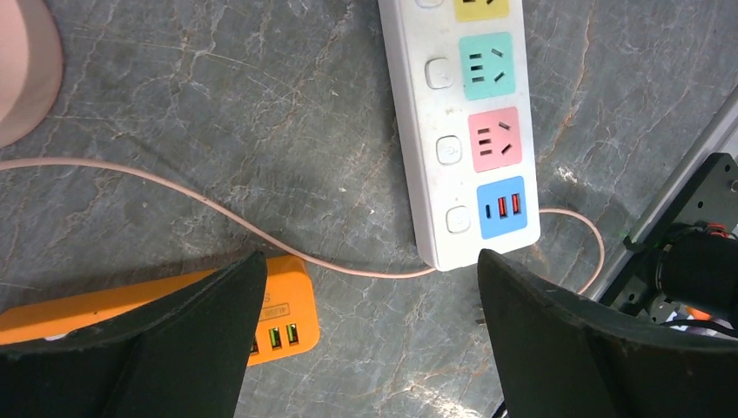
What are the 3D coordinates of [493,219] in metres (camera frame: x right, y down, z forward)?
(0.072, 0.005, 0.232)

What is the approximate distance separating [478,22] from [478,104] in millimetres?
44

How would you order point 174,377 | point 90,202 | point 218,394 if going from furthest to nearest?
point 90,202
point 218,394
point 174,377

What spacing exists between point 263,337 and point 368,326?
78mm

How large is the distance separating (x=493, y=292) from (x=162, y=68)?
0.19 metres

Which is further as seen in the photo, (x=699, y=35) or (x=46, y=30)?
(x=699, y=35)

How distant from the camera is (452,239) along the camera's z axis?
0.742 ft

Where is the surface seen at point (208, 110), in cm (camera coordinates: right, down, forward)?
(-9.0, -5.4, 20.3)

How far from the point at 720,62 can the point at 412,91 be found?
291mm

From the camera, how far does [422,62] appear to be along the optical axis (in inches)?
7.94

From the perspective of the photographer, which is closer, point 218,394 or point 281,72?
point 218,394

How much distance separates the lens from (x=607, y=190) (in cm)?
29.8

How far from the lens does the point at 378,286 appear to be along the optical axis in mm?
254

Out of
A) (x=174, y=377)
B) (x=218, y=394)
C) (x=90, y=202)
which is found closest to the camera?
(x=174, y=377)

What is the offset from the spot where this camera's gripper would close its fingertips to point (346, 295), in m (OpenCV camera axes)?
(-0.017, 0.038, 0.099)

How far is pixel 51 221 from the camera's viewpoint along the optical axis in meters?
0.19

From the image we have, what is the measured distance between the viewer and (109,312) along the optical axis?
0.587 feet

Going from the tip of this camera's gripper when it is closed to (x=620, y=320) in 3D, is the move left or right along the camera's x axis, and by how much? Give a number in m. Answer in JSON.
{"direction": "right", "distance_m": 0.054}

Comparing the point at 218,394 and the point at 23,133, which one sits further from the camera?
the point at 23,133

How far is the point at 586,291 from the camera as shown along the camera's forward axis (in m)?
0.31

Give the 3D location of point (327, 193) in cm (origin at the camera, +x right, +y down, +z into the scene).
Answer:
(-2.9, -1.0, 23.1)

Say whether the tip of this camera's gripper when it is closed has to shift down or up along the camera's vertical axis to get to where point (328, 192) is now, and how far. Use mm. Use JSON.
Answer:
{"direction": "up", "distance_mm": 30}

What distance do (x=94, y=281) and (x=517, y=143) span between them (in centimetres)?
25.2

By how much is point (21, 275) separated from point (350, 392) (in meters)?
0.20

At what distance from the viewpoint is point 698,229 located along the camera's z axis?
31.4 cm

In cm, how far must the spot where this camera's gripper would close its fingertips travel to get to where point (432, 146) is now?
9.0

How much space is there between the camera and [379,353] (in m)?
0.26
